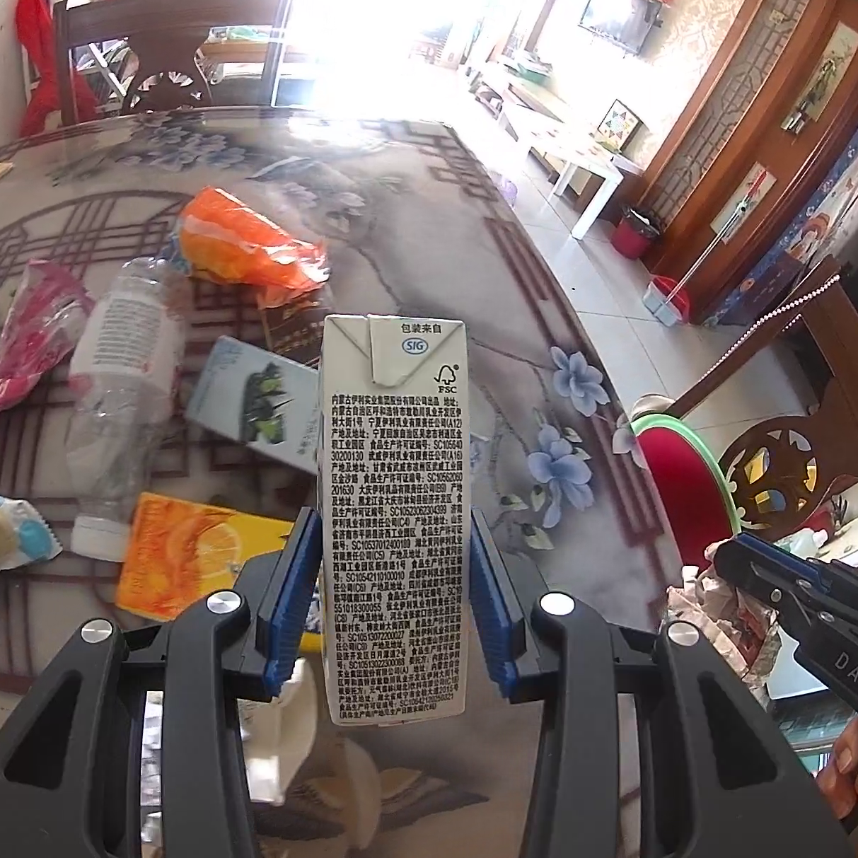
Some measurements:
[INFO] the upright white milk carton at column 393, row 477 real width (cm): 3.6
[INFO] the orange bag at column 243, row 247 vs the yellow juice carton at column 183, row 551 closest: yellow juice carton
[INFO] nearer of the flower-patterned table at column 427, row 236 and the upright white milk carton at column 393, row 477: upright white milk carton
